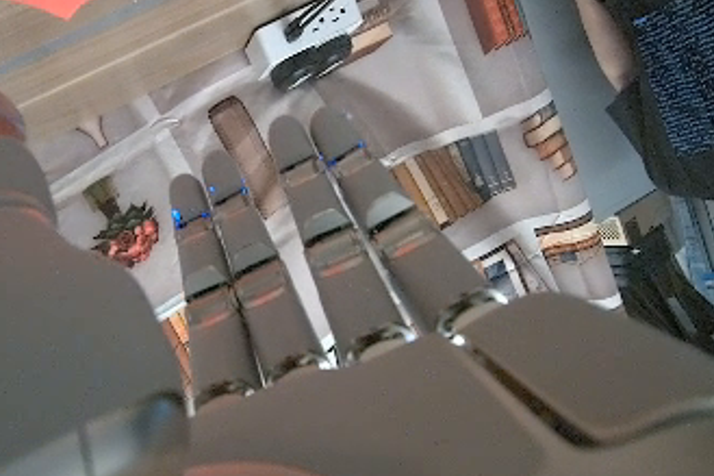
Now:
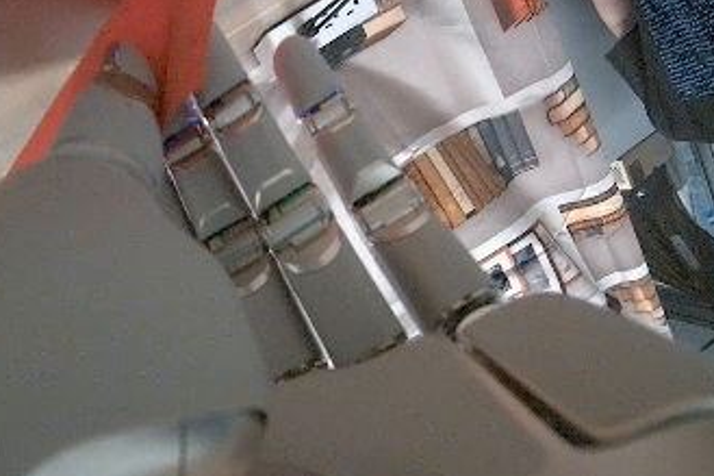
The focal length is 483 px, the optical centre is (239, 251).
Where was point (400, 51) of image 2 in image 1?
[386, 66]
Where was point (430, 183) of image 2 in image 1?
[407, 191]
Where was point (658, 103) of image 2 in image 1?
[655, 157]
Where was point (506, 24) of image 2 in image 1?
[487, 48]
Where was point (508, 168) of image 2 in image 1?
[487, 188]
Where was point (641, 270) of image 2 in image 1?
[614, 301]
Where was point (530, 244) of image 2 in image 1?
[502, 260]
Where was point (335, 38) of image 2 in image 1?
[321, 43]
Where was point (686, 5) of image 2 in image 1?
[681, 61]
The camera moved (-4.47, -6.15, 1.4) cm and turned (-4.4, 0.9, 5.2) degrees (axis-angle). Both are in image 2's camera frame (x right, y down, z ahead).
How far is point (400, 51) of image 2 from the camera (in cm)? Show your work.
In image 1: (386, 66)
Lens distortion: small, but non-square pixels can throw off triangulation
Estimated depth ≈ 64.5 cm
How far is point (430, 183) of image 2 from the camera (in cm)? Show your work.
In image 1: (407, 191)
Lens distortion: small
With the camera's turn undone = (407, 191) rotated by (4.4, -0.9, -5.2) degrees = (393, 139)
Shift in y = 139 - 183 = -44 px
Pixels from centre = 139 - 251 = -112 px
Depth = (focal length * move down - pixels from centre * move ahead) / shift = (483 * (-6.15) - (-112) * 1.4) / (-44) = (-2970.45 - (-156.8)) / (-44) = -2813.65 / (-44) = 63.9 cm
